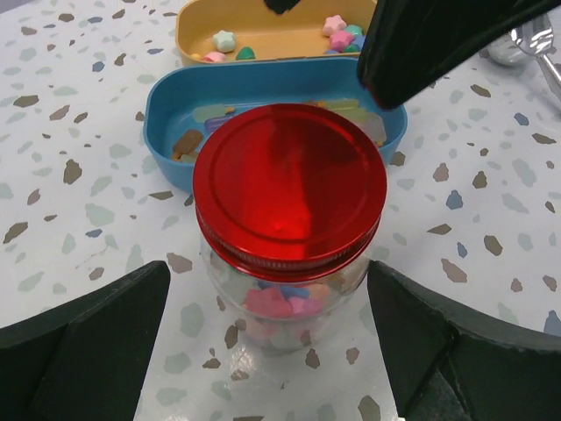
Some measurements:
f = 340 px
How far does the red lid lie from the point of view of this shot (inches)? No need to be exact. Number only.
4
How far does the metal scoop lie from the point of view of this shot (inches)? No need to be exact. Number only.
13
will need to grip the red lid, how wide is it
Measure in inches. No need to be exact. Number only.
2
